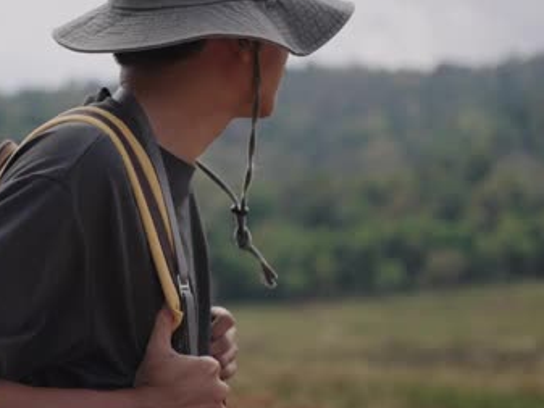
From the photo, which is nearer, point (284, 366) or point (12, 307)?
point (12, 307)

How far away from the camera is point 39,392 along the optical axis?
4.94 ft

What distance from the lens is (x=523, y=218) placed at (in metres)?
73.3

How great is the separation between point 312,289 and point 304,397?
53.5 metres

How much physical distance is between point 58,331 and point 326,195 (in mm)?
77824

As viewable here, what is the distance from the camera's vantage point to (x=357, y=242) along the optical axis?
7184 cm

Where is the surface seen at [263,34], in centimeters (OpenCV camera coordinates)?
(-1, -24, 169)

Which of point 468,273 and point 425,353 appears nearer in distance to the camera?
point 425,353

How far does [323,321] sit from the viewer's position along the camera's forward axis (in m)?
55.4

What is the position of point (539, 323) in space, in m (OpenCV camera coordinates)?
(11.63, 5.19, 52.48)

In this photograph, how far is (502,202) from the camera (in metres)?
76.2

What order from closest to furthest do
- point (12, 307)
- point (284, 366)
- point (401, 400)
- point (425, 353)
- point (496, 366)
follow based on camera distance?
point (12, 307), point (401, 400), point (284, 366), point (496, 366), point (425, 353)

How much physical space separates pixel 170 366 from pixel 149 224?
193 millimetres

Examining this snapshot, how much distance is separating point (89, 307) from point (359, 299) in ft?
217

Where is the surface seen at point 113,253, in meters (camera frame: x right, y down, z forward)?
(-0.21, 0.07, 1.57)

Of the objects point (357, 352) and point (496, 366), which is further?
point (357, 352)

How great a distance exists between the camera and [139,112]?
1.70m

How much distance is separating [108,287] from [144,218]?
0.11 metres

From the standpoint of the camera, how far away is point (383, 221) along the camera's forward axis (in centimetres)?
7667

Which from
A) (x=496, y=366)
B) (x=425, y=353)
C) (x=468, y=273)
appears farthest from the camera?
(x=468, y=273)

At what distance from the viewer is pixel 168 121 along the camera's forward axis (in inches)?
68.8

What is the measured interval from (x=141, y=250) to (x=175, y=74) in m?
0.31

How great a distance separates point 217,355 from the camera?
79.0 inches
